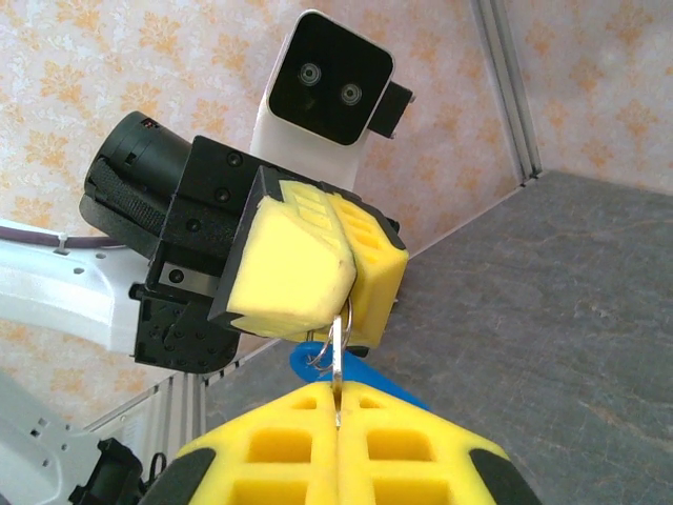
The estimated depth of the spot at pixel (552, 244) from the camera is 571 millimetres.
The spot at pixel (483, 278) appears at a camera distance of 579 millimetres.
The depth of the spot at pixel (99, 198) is 222 millimetres.
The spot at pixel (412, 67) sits 673 millimetres from the camera.
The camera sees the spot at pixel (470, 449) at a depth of 64 millimetres.
